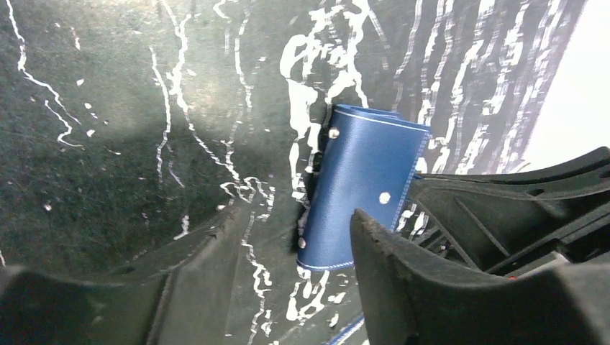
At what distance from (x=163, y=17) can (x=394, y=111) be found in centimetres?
16.3

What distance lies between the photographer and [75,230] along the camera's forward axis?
113 millimetres

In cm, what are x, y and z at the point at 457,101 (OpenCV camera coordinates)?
(14.5, -6.8, 28.5)

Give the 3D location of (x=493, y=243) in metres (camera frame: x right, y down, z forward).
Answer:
(0.131, 0.046, 0.208)

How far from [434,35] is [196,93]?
0.588 feet

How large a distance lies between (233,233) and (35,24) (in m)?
0.10

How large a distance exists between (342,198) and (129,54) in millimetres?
130

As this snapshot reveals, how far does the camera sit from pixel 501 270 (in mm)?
200

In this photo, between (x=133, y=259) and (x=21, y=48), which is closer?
(x=21, y=48)

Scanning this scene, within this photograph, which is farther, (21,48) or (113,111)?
(113,111)

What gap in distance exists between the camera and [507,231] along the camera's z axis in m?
0.20

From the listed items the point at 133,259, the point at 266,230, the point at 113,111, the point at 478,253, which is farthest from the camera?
the point at 478,253

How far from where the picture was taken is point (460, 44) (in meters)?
0.25

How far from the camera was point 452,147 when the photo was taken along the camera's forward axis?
321 millimetres

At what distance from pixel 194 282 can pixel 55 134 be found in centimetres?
6.7

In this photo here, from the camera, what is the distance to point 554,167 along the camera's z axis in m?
0.20

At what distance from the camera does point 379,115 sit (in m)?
0.18

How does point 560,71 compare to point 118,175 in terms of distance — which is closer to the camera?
point 118,175

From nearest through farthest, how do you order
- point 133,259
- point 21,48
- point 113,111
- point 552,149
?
point 21,48
point 113,111
point 133,259
point 552,149

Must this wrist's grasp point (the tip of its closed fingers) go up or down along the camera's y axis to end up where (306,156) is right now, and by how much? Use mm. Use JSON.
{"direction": "up", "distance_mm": 29}

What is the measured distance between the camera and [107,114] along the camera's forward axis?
0.11m

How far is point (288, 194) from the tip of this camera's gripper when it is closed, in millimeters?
34

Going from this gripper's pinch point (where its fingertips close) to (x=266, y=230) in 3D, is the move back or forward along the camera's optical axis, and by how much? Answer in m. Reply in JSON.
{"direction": "forward", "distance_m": 0.033}

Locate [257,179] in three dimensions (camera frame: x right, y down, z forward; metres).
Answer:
(-0.022, 0.002, 0.163)

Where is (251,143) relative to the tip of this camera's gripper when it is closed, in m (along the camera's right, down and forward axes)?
(-0.021, -0.033, 0.002)

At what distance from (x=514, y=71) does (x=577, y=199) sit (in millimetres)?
244

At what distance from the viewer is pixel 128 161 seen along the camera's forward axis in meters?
0.12
